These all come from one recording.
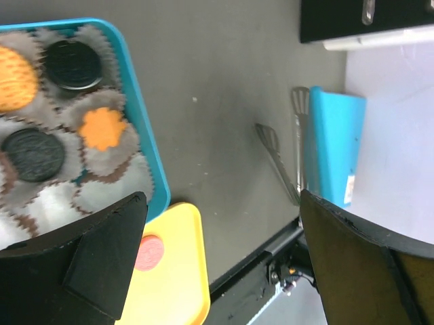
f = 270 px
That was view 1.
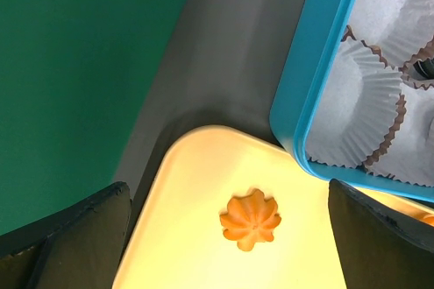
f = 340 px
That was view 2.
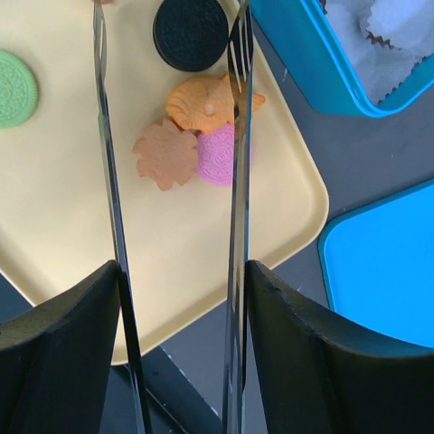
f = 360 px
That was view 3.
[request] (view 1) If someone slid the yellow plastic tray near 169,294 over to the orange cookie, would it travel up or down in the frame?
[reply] Up
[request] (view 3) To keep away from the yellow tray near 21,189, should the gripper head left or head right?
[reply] Right
